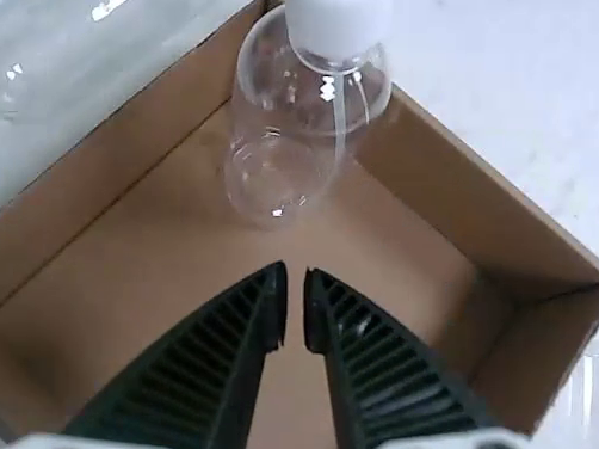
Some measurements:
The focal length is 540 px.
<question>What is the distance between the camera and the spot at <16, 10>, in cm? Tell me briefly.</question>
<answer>Seen from the camera, the spot at <16, 10> lies at a depth of 24 cm.</answer>
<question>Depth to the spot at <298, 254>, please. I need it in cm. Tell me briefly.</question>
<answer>The distance from the camera to the spot at <298, 254> is 23 cm.</answer>
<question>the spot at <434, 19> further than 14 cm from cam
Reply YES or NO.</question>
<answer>YES</answer>
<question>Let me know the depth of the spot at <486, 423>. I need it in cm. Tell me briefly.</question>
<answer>Along the camera's viewing axis, the spot at <486, 423> is 9 cm out.</answer>
